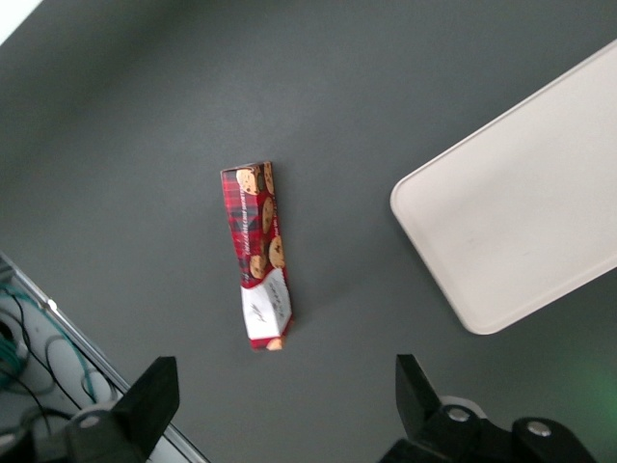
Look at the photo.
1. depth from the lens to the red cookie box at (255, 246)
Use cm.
Roughly 45.1 centimetres.
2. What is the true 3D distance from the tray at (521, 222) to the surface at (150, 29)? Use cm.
Roughly 55.2 centimetres.
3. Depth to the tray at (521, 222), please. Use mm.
Roughly 506 millimetres.
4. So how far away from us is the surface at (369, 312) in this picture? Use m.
Roughly 0.552 metres.
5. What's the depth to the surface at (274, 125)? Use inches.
Roughly 19.6 inches.
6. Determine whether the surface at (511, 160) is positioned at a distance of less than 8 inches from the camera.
No.
